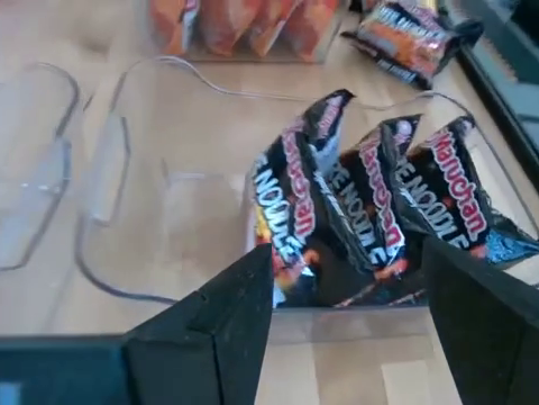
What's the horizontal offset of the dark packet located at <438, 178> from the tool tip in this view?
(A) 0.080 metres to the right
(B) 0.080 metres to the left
A

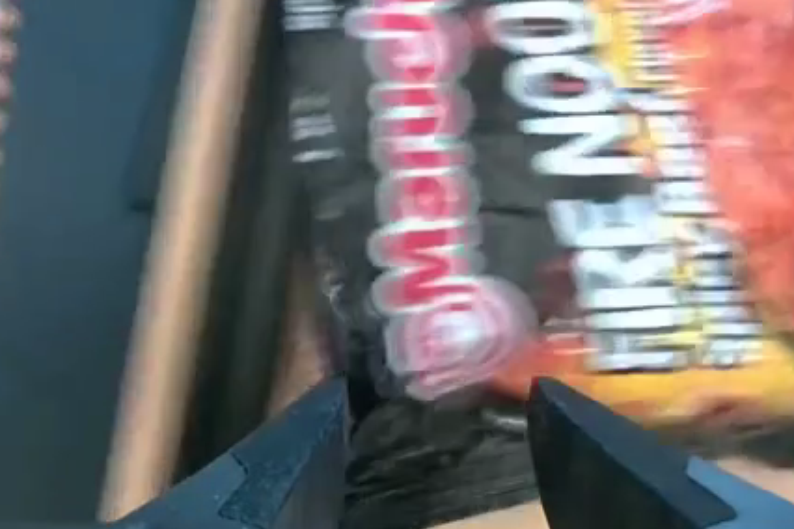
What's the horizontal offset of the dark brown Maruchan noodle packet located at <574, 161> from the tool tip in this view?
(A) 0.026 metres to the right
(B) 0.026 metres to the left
A

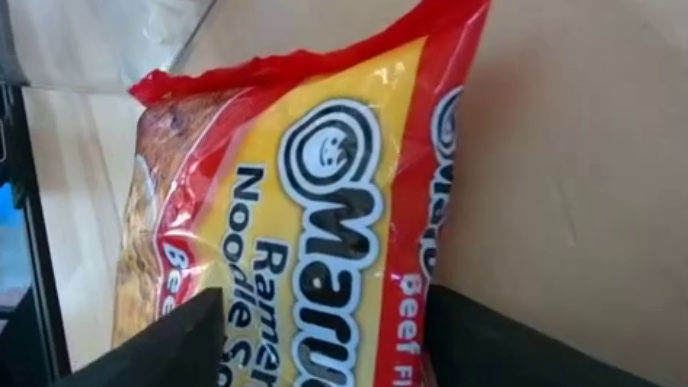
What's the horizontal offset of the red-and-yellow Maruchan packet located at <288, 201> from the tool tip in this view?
0.010 metres to the left

